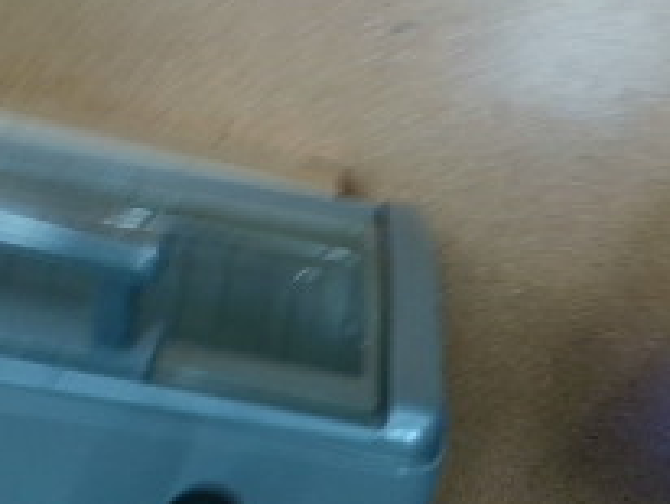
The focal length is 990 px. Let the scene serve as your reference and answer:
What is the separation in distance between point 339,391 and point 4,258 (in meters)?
0.15

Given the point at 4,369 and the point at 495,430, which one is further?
the point at 495,430

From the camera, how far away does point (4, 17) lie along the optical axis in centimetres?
51.7

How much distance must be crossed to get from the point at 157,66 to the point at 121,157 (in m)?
0.08

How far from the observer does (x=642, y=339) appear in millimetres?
562

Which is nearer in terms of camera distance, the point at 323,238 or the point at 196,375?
the point at 196,375

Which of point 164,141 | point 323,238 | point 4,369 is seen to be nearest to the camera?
point 4,369

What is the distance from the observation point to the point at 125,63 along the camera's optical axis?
1.715ft

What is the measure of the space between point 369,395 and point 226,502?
3.27 inches

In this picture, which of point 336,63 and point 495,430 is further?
point 495,430

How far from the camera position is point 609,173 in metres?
0.54

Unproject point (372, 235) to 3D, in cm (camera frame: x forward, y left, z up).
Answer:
(43.4, -1.6, 0.7)

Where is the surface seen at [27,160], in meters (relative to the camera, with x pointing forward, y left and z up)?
(0.451, 0.139, 0.041)

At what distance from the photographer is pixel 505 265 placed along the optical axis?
1.807ft

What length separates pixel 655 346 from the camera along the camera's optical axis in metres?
0.56

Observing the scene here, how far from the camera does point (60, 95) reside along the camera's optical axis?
52.8cm

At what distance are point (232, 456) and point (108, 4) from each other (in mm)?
289

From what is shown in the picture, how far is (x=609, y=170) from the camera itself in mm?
535

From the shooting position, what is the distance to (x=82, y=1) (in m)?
0.51

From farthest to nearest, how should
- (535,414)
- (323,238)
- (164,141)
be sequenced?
(535,414) → (164,141) → (323,238)

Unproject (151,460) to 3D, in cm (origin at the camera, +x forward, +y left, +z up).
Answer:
(31.5, 5.8, -6.6)

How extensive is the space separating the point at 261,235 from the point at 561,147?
19.8cm

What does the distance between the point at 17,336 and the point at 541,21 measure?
323 mm
